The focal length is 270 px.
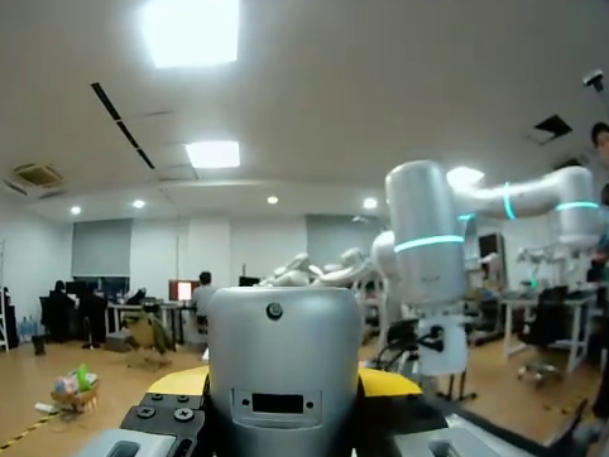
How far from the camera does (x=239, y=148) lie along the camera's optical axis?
2.92m

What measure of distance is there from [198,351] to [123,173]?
2.98 meters

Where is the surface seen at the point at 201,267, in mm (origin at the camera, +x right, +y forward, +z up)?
(-1810, 4435, -658)

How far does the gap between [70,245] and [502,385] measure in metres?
7.19

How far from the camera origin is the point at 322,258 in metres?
4.84

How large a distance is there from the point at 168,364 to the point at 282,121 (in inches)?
130.49

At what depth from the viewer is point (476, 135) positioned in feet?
8.29

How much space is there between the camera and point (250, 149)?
117.19 inches

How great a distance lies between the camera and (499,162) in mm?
3068

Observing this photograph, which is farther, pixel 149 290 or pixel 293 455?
pixel 149 290

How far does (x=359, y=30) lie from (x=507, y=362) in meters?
3.51

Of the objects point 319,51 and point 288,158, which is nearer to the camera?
point 319,51

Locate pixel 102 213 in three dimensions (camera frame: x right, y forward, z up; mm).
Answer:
(-3774, 4013, 381)

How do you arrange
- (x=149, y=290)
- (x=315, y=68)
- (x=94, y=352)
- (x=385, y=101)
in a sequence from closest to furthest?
(x=315, y=68) → (x=385, y=101) → (x=94, y=352) → (x=149, y=290)

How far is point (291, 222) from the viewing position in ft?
16.08

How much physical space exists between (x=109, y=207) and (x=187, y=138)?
2602 mm

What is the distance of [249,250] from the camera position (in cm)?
465.3

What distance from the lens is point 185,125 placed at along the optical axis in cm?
232.2

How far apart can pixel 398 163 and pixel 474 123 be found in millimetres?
1251

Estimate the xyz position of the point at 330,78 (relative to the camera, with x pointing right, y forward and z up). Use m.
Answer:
(0.219, 1.907, 1.208)

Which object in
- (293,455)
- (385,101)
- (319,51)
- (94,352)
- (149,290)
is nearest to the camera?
(293,455)

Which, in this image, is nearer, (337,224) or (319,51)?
(319,51)

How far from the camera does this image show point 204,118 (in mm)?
2257
